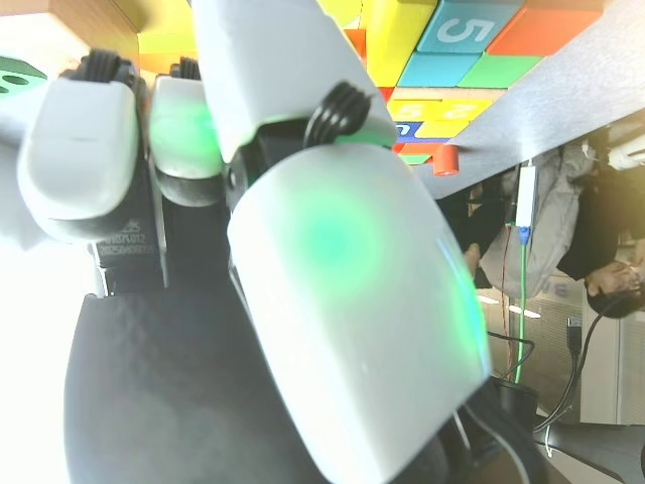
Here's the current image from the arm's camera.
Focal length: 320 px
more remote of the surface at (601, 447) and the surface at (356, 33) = surface at (601, 447)
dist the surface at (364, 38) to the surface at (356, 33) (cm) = 0.5
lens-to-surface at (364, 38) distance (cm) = 16.3
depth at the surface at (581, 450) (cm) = 44.7
